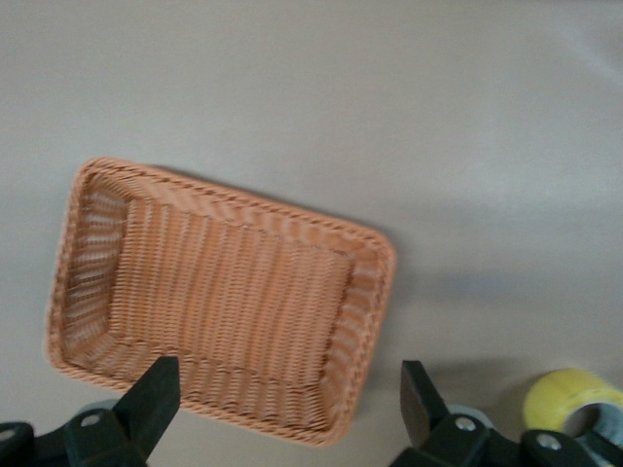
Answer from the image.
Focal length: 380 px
**Question:** how far is it the tape near [564, 399] to the basket near [92, 205]
In inches, please. Reply in plain English.
**Answer:** I'd say 22.2 inches.

**Question:** How far is the tape near [564, 399] from me, looking through this camera, in inches? Reply in plain English.
**Answer:** Close to 16.6 inches.

**Question:** Less than 40 inches between the lens and the basket near [92, 205]?
**Answer:** Yes.

**Question:** What's the range from the camera to pixel [472, 374], in inches? Reply in plain English.
**Answer:** Approximately 18.3 inches.

